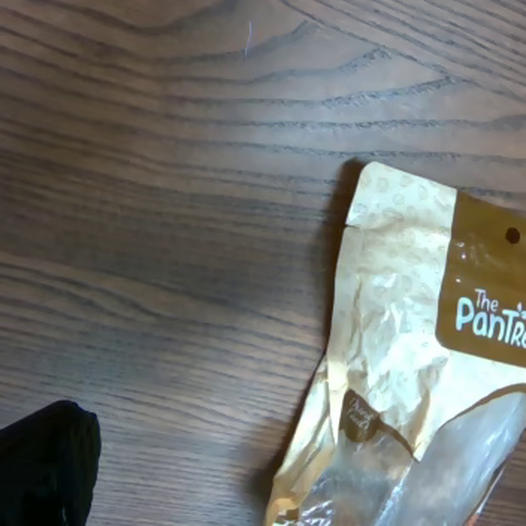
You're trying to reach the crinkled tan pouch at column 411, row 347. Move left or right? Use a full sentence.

With the gripper as reference, the crinkled tan pouch at column 411, row 347 sits to the right.

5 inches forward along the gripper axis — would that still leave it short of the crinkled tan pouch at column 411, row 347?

No.

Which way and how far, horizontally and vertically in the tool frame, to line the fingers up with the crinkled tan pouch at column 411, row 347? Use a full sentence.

To center the crinkled tan pouch at column 411, row 347 on the tool axis, the gripper moves 1.4 inches to the right and 1.8 inches down.

